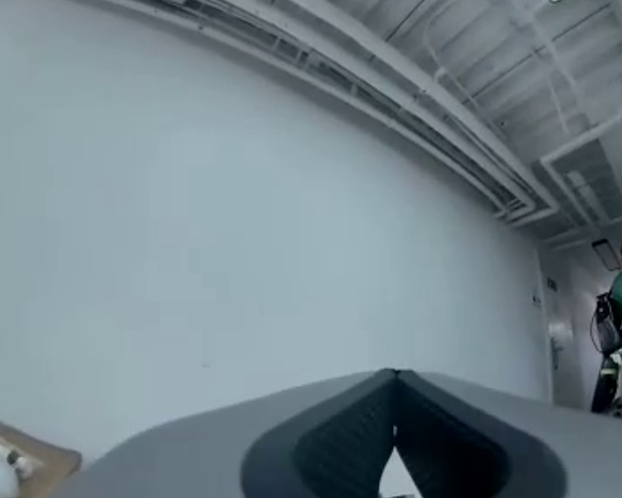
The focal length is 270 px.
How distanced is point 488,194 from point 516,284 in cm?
86.4

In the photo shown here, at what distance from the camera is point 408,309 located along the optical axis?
1319 mm

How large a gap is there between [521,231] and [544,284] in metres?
0.66

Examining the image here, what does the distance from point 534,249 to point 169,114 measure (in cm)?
330.4

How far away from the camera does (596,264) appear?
2523mm

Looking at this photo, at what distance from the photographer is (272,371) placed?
3.250 ft

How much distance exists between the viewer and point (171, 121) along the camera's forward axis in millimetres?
1125

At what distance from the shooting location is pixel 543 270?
2203 mm

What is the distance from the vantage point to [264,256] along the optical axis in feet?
3.69

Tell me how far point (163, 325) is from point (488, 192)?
2268 millimetres

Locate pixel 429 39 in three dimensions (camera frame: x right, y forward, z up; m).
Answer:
(0.640, 1.264, 1.298)

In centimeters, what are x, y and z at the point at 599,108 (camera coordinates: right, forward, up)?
(197.2, 104.3, 105.1)

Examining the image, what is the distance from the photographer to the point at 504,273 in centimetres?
182.0

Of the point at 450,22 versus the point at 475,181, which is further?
the point at 475,181

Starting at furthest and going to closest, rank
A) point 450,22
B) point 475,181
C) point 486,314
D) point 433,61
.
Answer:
point 475,181 > point 486,314 > point 433,61 > point 450,22

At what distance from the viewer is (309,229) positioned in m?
1.24

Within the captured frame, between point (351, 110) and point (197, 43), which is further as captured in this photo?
point (351, 110)

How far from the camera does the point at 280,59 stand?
4.343 feet

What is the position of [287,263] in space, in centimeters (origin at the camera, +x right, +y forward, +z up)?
(-9.8, 115.3, -5.9)

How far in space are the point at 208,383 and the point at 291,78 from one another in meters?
1.59

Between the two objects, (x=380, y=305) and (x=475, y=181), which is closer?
(x=380, y=305)

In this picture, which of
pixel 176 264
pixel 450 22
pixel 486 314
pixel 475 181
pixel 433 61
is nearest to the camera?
pixel 176 264

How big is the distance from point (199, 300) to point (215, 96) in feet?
3.14
